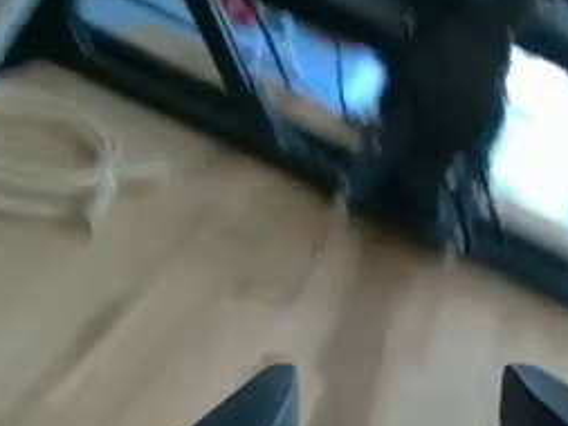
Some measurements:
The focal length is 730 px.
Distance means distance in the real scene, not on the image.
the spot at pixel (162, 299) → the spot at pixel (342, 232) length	19.3 centimeters
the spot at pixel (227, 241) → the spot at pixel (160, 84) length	21.3 centimeters
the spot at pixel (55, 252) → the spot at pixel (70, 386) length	11.5 centimeters
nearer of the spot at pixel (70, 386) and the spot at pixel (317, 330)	the spot at pixel (70, 386)
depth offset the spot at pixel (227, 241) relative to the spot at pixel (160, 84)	-14.2 centimeters
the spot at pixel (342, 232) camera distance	62.1 centimeters
